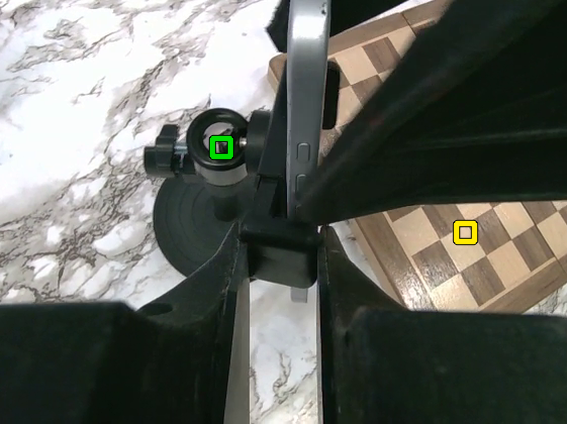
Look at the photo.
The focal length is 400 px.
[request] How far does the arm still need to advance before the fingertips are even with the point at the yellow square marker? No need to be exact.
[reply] Along where the gripper points, the separation between its tips and the point at the yellow square marker is 4 inches.
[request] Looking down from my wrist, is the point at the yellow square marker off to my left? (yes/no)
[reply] No
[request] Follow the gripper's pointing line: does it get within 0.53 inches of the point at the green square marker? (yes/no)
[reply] No
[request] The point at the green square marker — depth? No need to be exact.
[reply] The z-distance from the camera to the point at the green square marker is 6 inches.
